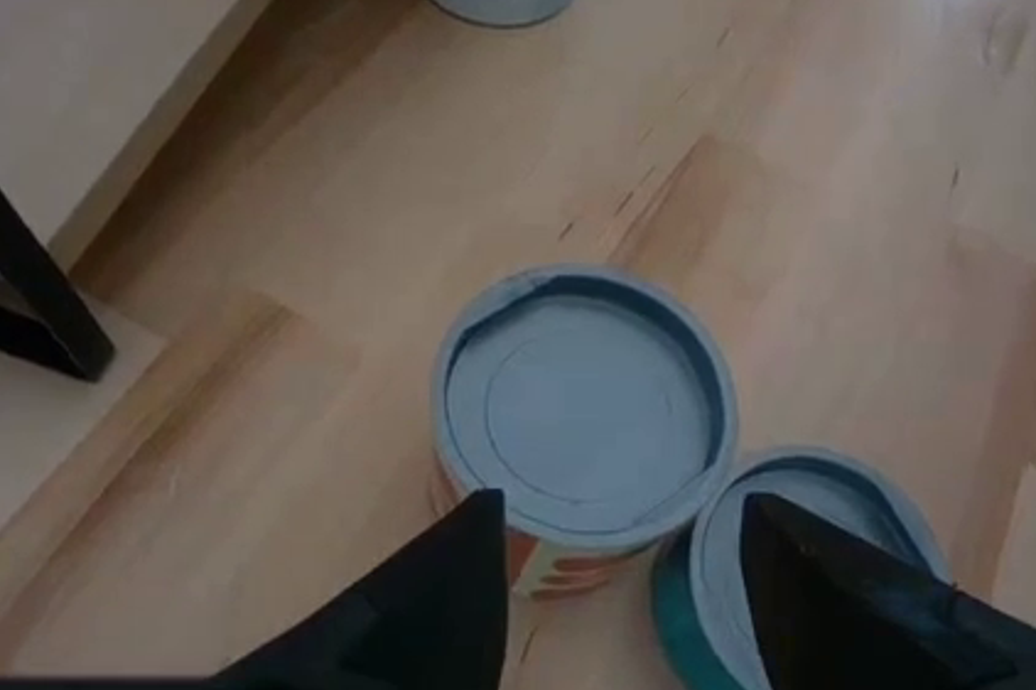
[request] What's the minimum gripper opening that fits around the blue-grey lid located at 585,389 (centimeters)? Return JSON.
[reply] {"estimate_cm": 6.3}
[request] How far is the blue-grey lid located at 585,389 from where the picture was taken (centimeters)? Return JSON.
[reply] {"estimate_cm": 17.6}
